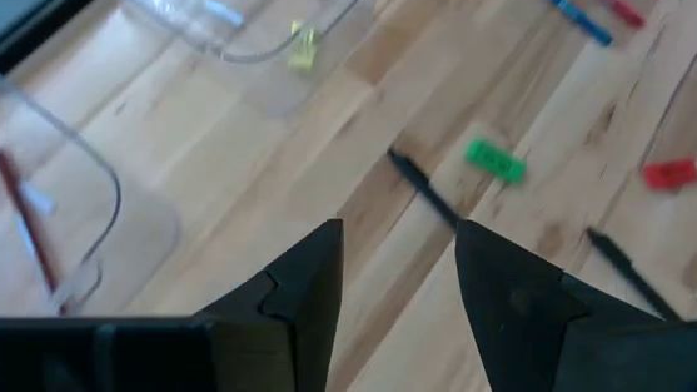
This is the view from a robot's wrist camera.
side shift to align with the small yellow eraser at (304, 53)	73mm left
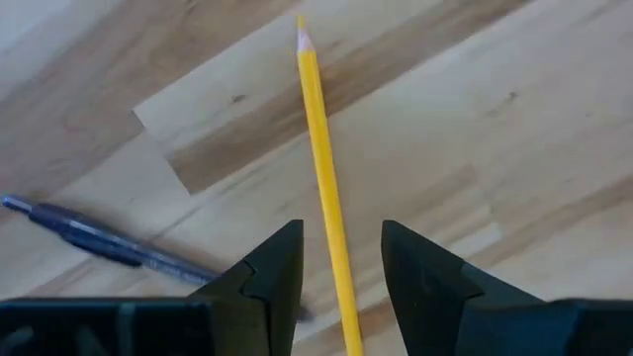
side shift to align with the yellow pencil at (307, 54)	15mm left
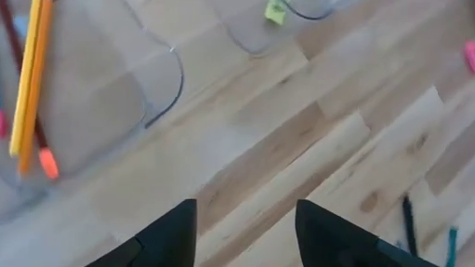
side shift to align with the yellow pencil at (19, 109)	185mm left
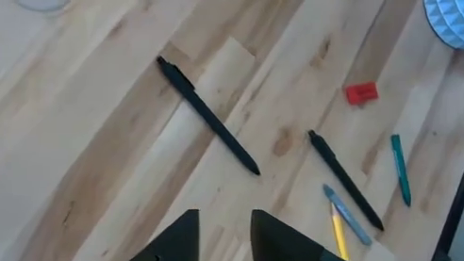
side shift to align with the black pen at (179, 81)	32mm left
